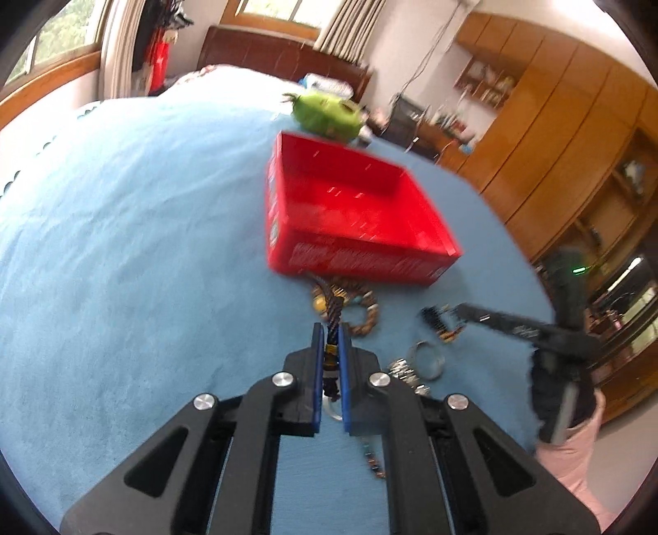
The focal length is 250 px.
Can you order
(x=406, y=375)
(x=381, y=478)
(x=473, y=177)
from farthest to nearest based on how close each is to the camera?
1. (x=473, y=177)
2. (x=406, y=375)
3. (x=381, y=478)

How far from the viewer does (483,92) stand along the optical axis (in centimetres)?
201.7

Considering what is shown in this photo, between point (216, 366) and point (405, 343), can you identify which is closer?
point (216, 366)

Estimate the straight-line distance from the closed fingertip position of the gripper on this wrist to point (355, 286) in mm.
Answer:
162

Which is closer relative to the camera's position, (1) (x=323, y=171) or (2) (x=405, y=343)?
(2) (x=405, y=343)

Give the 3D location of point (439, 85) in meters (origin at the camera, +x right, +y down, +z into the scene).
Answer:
(1.371, -2.338, 2.342)

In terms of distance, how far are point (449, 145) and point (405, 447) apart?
2692mm

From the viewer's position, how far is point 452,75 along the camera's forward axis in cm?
222.8

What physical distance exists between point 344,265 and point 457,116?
133.51 inches

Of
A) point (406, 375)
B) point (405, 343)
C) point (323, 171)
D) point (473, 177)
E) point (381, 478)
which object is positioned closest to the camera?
point (381, 478)

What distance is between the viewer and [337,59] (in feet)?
6.390

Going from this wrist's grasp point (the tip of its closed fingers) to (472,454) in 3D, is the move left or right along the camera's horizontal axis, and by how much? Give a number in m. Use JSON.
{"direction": "right", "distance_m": 0.034}

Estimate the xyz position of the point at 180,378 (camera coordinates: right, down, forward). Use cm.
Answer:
(-11.9, 8.5, 16.3)

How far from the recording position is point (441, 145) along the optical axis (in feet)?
7.163

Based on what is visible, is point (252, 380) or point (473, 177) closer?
point (252, 380)

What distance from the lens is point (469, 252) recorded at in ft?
1.600

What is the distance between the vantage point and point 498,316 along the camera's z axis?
0.684ft

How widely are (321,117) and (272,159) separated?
27.4 centimetres

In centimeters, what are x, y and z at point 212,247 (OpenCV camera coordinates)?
(-12.7, -2.5, 25.2)

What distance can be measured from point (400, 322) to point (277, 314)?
0.147 meters

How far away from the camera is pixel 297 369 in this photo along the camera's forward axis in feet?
0.271

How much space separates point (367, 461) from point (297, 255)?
209 mm

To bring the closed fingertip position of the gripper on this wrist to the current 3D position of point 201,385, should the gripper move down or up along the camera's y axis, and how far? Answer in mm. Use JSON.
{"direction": "down", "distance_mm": 56}

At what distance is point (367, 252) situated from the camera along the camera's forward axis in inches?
10.43

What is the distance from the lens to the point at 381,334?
10.63 inches

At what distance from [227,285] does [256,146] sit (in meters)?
0.310

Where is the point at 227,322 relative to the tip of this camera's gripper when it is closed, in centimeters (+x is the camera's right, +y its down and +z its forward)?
(-9.2, 1.2, 8.0)
